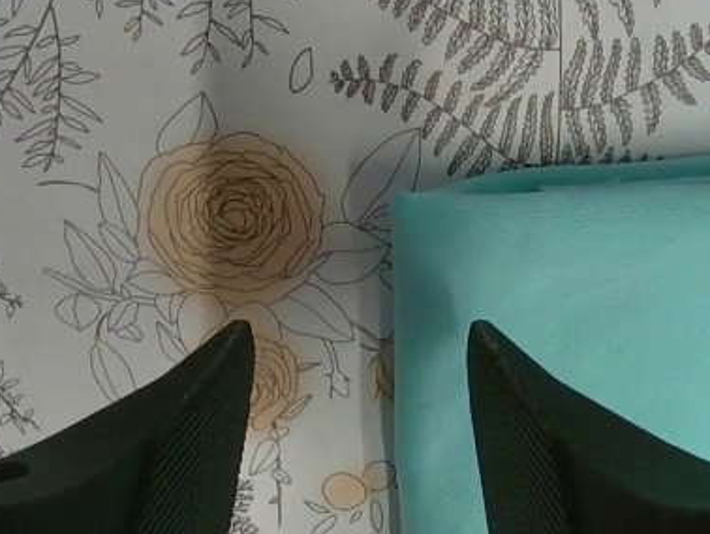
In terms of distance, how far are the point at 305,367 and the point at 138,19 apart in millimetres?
87

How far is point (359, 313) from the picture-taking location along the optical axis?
17.5cm

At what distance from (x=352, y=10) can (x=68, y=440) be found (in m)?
0.099

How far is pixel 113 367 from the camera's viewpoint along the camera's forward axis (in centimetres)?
17.4

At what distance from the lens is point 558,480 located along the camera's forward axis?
7.8cm

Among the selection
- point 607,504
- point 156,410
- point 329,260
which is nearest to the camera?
point 607,504

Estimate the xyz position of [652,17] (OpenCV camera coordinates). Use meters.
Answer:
(0.063, -0.053, 0.154)

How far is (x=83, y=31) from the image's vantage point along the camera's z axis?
0.471 ft

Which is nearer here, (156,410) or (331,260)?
(156,410)

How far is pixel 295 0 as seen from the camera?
0.145 m

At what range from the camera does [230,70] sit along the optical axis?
14.9 centimetres

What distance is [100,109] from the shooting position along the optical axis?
5.91 inches

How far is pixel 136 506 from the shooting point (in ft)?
0.249

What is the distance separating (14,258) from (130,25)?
0.188ft

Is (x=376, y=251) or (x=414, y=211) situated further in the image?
(x=376, y=251)

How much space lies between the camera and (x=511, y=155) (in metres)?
0.163

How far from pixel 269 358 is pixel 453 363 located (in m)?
0.044

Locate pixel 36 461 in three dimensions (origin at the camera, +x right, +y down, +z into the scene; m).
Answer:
(-0.034, 0.021, 0.080)

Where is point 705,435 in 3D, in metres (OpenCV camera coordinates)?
(0.084, 0.040, 0.176)

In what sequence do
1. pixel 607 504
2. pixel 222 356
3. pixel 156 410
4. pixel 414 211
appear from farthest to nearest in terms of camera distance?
pixel 414 211 → pixel 222 356 → pixel 156 410 → pixel 607 504

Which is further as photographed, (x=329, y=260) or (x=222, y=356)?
(x=329, y=260)

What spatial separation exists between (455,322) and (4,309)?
0.100 m

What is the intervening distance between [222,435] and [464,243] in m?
0.063
